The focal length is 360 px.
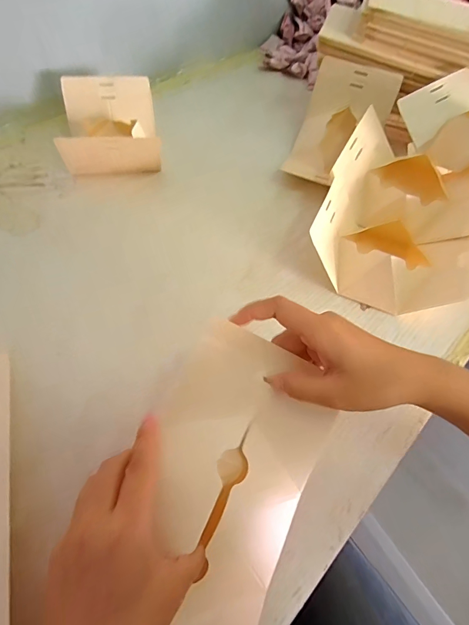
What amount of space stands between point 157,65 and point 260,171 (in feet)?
1.17

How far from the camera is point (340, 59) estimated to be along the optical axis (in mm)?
555

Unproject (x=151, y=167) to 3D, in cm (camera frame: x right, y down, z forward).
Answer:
(-11.9, -20.8, 51.5)

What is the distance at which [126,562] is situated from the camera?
200 mm

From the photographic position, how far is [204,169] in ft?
1.79

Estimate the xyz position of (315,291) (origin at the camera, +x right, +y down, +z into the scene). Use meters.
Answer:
(0.097, -0.025, 0.426)

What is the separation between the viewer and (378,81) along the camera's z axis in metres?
0.55

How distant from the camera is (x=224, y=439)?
0.26 m

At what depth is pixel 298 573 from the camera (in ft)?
0.90

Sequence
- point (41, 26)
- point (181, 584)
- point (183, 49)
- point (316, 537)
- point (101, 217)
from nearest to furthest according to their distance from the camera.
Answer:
point (181, 584) < point (316, 537) < point (101, 217) < point (41, 26) < point (183, 49)

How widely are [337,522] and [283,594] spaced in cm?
6.6

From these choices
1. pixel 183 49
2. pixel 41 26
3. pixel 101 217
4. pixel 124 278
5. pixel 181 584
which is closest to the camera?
pixel 181 584

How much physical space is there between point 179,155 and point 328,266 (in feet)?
1.04

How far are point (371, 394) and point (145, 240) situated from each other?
324mm

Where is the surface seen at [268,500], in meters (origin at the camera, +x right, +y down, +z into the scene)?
(0.025, 0.141, 0.269)

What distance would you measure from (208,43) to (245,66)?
0.290 feet

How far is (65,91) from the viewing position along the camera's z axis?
0.52m

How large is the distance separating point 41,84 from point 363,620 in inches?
33.21

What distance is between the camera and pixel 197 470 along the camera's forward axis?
248mm

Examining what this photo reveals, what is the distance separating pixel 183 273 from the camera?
16.71 inches

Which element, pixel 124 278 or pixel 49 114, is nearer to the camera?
pixel 124 278

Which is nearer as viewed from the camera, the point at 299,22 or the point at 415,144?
the point at 415,144

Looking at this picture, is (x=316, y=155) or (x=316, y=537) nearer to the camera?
(x=316, y=537)
